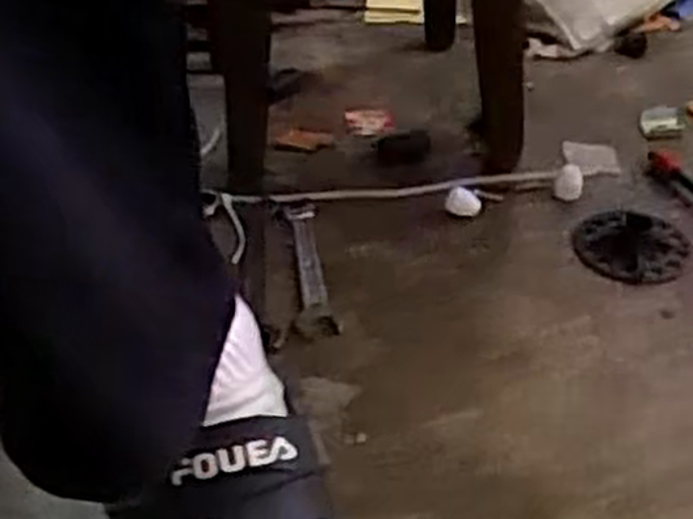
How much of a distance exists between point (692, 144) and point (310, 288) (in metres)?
0.339

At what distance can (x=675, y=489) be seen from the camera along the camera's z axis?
54.3 cm

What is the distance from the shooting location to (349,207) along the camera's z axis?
739mm

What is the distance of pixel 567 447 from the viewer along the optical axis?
0.571m

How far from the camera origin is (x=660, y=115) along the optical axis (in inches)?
32.49

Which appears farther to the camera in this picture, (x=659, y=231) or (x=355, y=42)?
(x=355, y=42)

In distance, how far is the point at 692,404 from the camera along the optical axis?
589mm

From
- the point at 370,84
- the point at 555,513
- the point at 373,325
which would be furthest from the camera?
the point at 370,84

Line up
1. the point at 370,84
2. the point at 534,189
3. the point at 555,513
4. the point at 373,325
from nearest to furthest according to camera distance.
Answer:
the point at 555,513
the point at 373,325
the point at 534,189
the point at 370,84

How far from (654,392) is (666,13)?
1.568 ft

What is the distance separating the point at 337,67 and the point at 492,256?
302mm

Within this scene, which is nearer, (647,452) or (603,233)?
(647,452)

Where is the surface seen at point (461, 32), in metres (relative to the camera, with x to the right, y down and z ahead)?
(0.101, -0.201, 0.922)

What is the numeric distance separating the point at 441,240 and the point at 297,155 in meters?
0.146

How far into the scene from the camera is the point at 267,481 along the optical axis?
428 mm

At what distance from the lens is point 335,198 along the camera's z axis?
0.752 m

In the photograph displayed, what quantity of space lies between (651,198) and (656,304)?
0.379ft

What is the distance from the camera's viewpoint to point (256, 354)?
46.3 centimetres

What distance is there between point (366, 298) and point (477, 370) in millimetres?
97

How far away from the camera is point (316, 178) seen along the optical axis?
79.0 centimetres

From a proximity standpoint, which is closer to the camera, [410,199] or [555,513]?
[555,513]

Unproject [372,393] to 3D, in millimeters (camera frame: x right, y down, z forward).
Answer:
(15, 78, 603)

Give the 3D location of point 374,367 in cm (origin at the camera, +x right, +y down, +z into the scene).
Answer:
(1.7, 6.5, 62.2)
